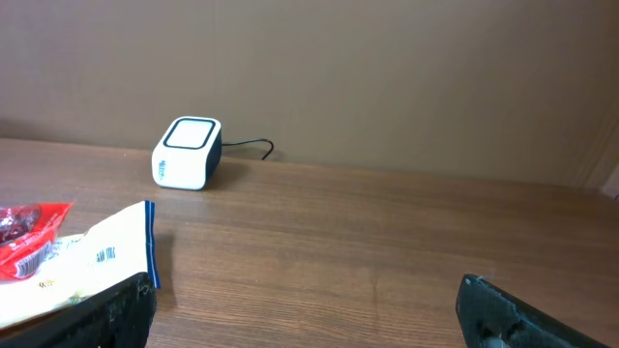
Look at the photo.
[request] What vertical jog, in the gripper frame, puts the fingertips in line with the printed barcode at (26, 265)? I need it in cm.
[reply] Down: 11.9cm.
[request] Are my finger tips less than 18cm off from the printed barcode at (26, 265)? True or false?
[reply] False.
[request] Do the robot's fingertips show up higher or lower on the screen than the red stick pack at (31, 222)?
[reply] Lower.
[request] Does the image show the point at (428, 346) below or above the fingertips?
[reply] Below.
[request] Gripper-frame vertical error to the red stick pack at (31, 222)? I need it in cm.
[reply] Down: 10.5cm.
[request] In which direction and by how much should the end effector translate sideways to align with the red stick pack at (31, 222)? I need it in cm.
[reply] Left: 27.9cm.
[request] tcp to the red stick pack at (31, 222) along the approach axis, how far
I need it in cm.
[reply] 19.1cm.
